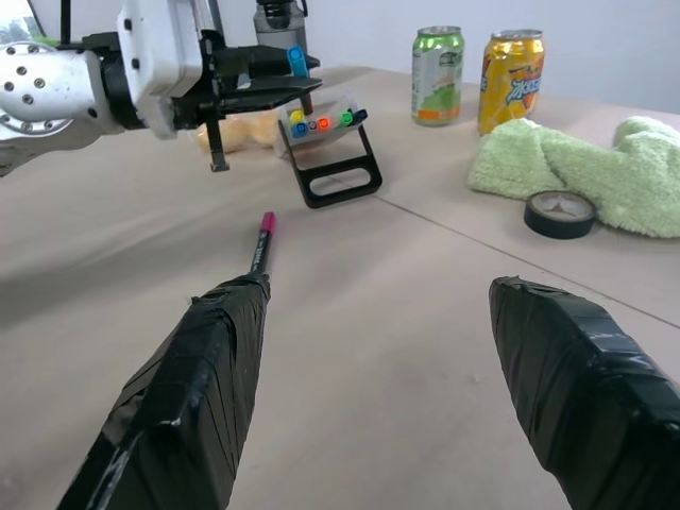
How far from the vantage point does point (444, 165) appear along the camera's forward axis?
1.454 feet

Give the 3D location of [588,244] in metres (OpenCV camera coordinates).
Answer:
(0.187, -0.008, 0.312)

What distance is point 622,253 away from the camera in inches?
11.80

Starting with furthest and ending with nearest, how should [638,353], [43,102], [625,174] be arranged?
[625,174]
[43,102]
[638,353]

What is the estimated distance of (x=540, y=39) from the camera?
429mm

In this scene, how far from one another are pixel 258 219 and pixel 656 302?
0.304m

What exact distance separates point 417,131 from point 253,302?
1.592ft

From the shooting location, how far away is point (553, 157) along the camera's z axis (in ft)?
1.166

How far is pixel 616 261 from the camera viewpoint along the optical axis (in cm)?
29.3

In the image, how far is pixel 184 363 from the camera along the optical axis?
0.203 feet

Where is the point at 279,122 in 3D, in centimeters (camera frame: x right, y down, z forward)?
(-5.3, -12.4, 39.6)

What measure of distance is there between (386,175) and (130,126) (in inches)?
9.72

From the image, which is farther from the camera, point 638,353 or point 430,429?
point 430,429

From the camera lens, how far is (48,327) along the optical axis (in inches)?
11.53

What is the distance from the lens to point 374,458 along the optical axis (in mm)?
192

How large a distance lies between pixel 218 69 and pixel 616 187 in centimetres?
29.6

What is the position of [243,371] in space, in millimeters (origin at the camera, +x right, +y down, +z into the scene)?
(-17, 22, 78)

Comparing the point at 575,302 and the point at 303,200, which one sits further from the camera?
the point at 303,200

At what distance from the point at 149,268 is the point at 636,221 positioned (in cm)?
37.3

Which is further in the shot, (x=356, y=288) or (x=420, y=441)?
(x=356, y=288)

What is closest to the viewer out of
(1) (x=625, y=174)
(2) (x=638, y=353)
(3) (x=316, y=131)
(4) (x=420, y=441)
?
(2) (x=638, y=353)

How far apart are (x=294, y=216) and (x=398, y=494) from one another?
10.12 inches

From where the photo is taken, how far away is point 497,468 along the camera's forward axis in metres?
0.183
